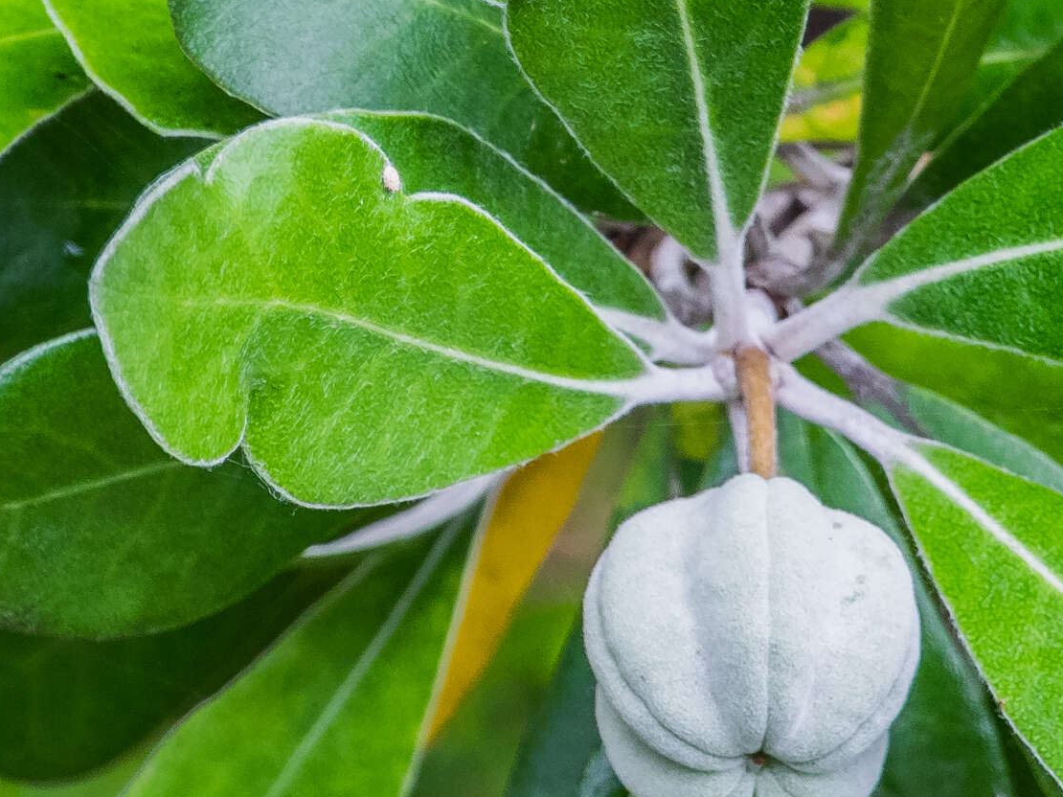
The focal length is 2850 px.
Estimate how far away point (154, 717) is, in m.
0.216
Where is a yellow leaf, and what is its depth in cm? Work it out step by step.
Location: (508, 562)
Opposite edges: (425, 738), (588, 435)
Size in pixels = sqrt((588 - 425)^2 + (738 - 435)^2) = 344 px
True size: about 2.5 cm
Depth = focal length * true size / size in pixels = 2850 * 2.5 / 344 = 20.7 cm
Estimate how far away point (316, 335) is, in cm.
15.5
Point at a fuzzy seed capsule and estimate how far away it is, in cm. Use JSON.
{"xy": [749, 654], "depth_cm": 16.6}
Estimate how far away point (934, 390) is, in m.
0.196
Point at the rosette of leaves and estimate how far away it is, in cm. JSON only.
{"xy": [951, 336], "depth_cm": 18.1}
